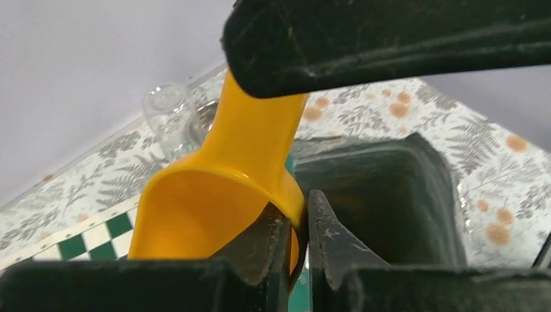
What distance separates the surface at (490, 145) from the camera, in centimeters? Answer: Maybe 70.9 centimeters.
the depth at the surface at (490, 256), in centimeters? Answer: Somewhere near 58.3 centimeters.
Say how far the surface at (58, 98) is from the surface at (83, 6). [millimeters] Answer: That's roughly 159 millimeters.
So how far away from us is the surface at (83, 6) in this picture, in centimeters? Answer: Approximately 58.7 centimeters.
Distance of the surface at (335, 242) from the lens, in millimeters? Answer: 90 millimeters.
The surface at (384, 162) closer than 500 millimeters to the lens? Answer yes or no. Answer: Yes
